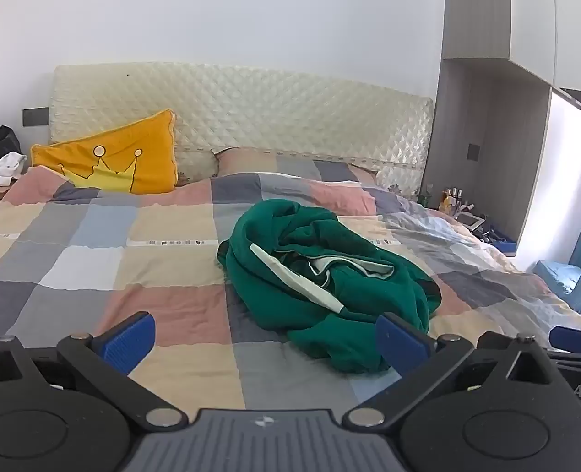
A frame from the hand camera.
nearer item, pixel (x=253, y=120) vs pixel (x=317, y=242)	pixel (x=317, y=242)
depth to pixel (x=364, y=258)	0.63 m
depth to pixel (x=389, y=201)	1.31 m
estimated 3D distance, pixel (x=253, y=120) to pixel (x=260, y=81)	0.17 m
